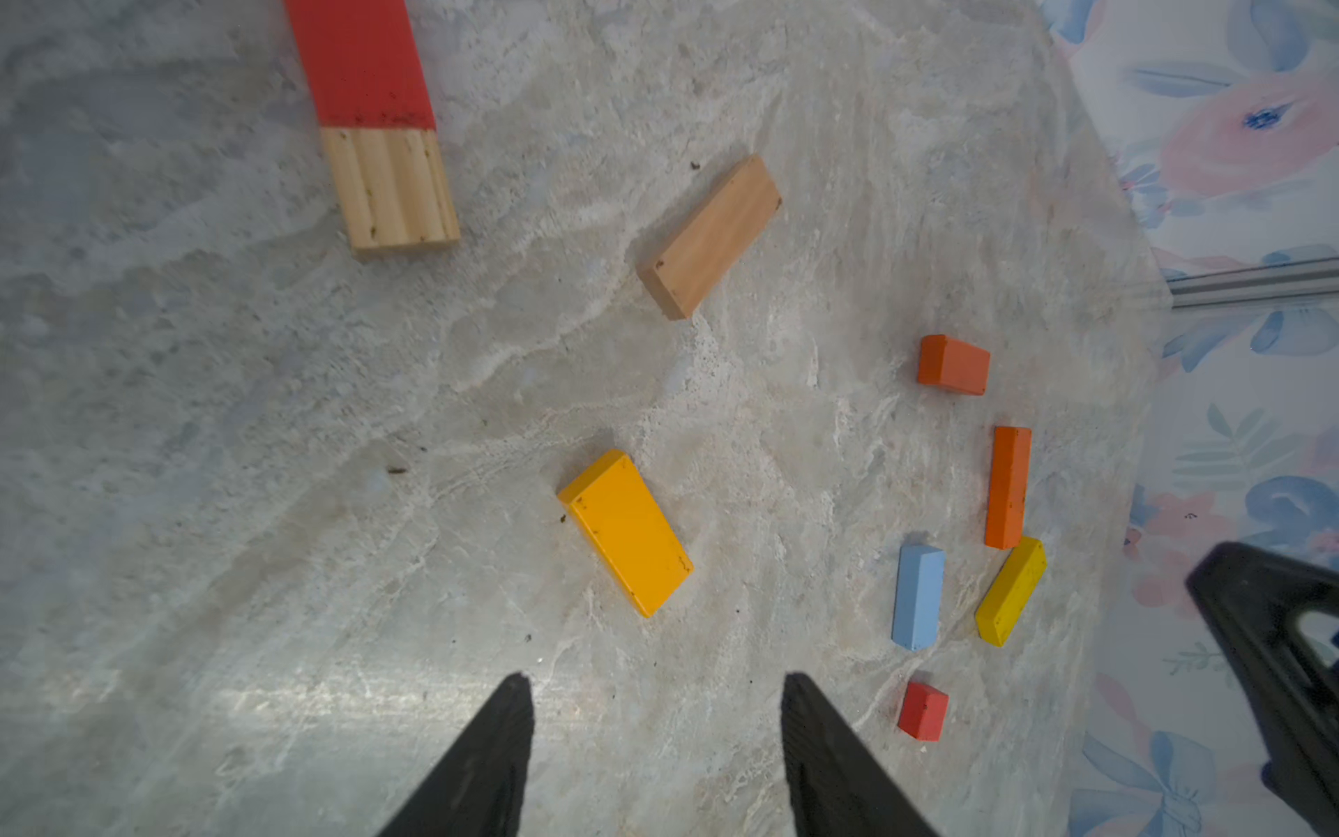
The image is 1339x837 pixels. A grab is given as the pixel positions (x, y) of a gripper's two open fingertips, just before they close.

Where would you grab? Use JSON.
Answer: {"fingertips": [[575, 577], [666, 488]]}

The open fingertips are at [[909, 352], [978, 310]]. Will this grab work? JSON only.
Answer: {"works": false, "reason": "slips"}

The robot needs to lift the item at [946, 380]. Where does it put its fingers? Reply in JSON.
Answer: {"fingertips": [[944, 407], [954, 327]]}

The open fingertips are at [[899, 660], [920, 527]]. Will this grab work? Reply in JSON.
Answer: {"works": true}

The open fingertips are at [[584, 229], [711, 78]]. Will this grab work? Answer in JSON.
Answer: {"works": false, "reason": "misses"}

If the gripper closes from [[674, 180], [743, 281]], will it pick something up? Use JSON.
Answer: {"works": true}

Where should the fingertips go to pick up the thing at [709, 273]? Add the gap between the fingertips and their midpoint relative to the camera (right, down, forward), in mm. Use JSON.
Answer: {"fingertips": [[675, 186], [736, 284]], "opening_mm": 48, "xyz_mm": [21, -77, 204]}

